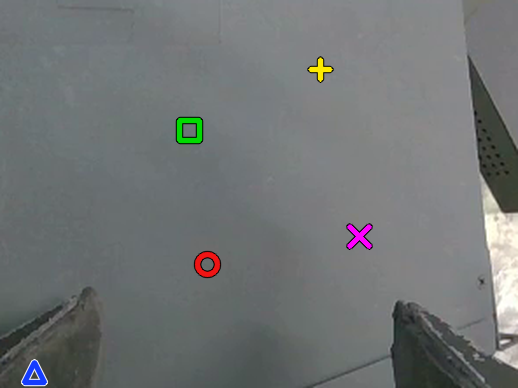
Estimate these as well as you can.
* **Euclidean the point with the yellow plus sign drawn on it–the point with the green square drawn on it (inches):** 2.1
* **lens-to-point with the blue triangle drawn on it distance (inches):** 4.3
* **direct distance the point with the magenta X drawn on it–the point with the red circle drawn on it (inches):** 2.3
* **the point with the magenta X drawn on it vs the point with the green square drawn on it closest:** point with the green square drawn on it
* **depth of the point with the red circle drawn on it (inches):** 7.4
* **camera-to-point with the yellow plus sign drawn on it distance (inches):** 8.5
